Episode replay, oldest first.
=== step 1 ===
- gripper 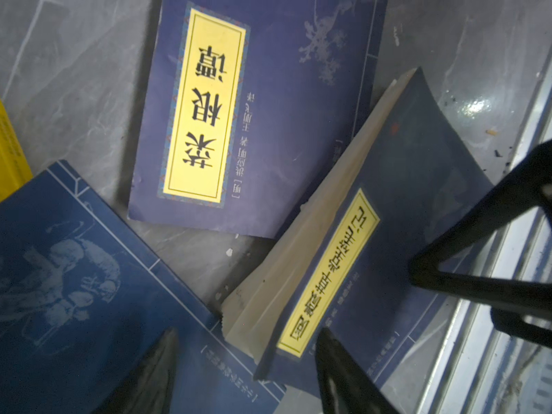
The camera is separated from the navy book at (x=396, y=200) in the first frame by 15.6 cm.
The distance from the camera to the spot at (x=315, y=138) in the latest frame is 14.6 cm.
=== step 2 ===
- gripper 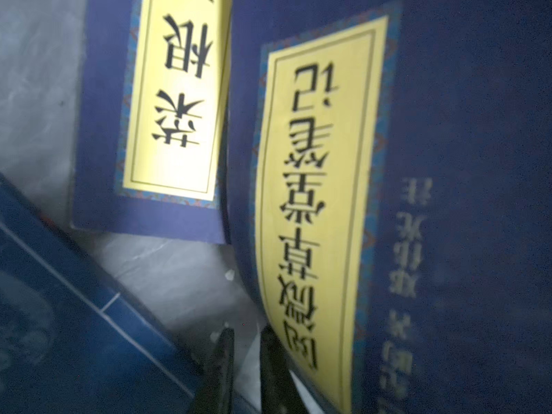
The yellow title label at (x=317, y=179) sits 5.1 cm from the camera.
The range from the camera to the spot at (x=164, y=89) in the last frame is 6.9 cm.
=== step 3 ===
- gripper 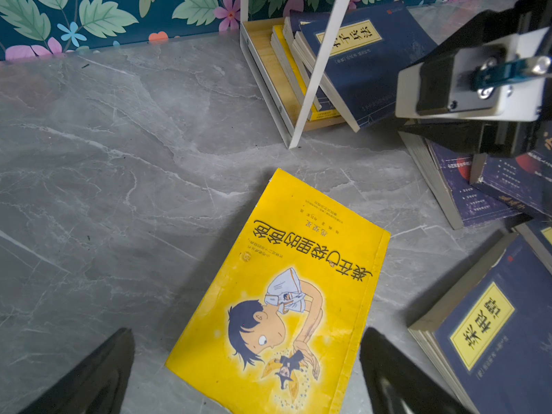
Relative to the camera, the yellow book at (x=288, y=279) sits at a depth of 22.5 cm.
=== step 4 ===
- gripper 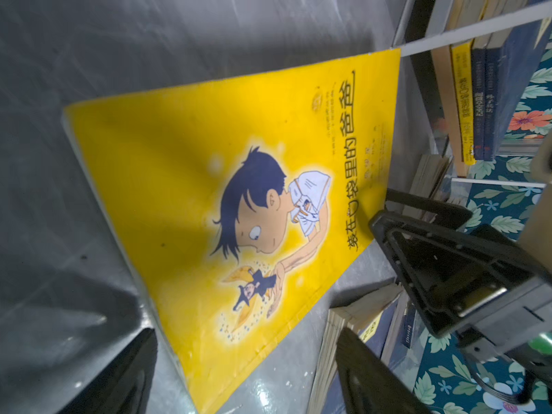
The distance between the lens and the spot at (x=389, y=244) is 17.3 cm.
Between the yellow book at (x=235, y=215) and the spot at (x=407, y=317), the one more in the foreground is the yellow book at (x=235, y=215).
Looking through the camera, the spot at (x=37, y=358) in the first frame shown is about 9.4 cm away.
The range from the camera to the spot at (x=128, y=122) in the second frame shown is 6.5 cm.
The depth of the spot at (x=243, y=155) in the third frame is 29.6 cm.
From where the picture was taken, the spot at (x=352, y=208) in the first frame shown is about 14.0 cm away.
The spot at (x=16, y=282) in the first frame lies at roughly 9.2 cm from the camera.
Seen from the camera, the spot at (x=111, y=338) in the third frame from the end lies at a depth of 7.6 cm.
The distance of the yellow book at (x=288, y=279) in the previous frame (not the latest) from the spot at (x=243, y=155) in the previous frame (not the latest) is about 15.5 cm.
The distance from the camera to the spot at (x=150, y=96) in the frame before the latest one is 30.7 cm.
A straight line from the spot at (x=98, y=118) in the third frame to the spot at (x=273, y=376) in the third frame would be 34.3 cm long.
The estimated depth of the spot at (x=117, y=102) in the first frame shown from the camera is 12.2 cm.
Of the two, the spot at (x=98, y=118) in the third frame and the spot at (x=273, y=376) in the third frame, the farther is the spot at (x=98, y=118) in the third frame.
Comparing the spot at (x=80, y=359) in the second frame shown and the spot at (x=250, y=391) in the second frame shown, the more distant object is the spot at (x=250, y=391) in the second frame shown.
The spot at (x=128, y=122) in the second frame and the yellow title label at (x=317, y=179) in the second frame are 5.8 cm apart.
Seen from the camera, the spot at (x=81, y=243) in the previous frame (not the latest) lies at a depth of 21.6 cm.
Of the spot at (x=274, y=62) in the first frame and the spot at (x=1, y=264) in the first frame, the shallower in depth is the spot at (x=1, y=264) in the first frame.
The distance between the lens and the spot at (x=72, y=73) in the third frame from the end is 7.8 cm.
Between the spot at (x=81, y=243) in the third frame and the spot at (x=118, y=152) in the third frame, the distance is 10.9 cm.
